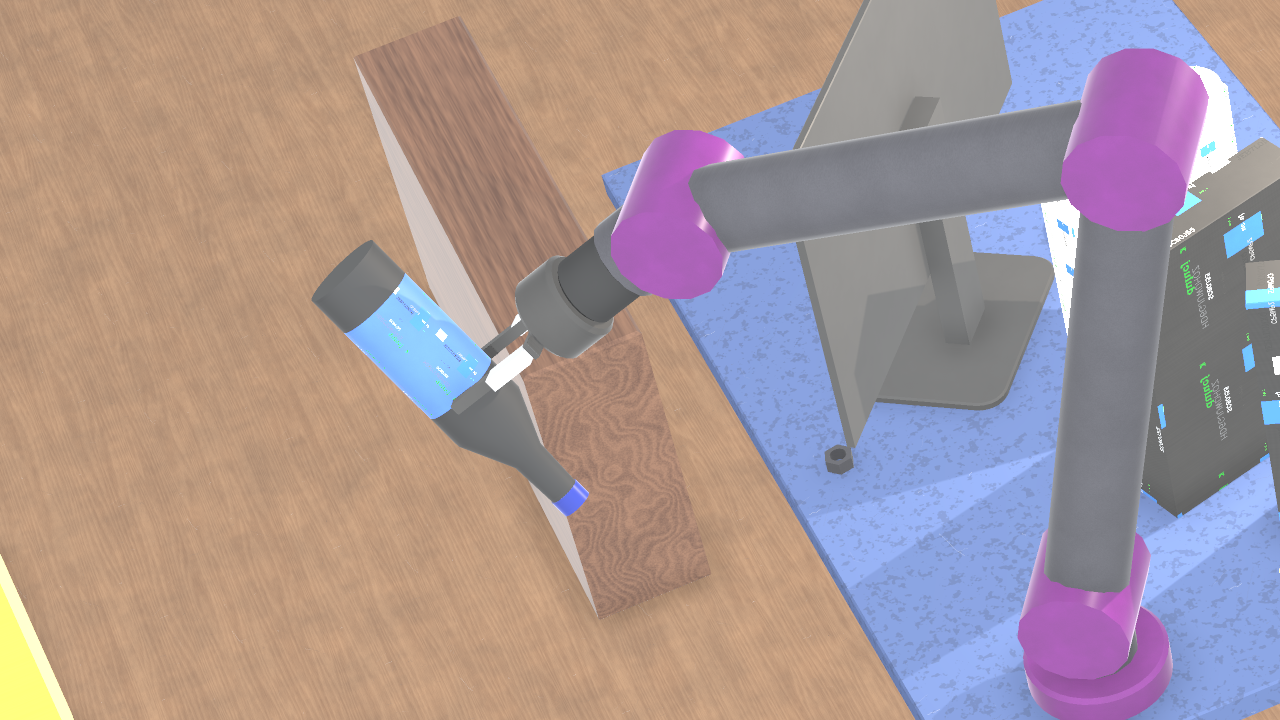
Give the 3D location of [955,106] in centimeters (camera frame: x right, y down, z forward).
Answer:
(31.0, -24.9, 405.0)

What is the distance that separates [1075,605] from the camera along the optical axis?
11.729 ft

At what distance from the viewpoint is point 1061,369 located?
158.31 inches

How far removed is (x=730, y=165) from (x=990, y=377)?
62.8cm

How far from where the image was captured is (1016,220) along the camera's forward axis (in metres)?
4.20

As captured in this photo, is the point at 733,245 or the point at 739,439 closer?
the point at 733,245

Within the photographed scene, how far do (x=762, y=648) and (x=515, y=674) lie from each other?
0.30m

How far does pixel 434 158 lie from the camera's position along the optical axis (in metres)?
5.05

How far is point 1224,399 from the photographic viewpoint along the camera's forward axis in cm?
379.1

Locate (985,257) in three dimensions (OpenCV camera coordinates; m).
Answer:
(0.349, -0.103, 4.154)

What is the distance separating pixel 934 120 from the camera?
391.3cm

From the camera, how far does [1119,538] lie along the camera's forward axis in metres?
3.54

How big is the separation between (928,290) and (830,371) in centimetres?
36.9

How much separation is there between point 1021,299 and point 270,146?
196.8cm

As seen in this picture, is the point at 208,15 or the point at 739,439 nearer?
the point at 739,439

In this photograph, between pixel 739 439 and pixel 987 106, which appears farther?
pixel 739 439

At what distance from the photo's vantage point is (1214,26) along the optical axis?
5.57 metres

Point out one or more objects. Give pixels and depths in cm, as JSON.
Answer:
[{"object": "bottle", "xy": [438, 367], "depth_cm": 362.1}]
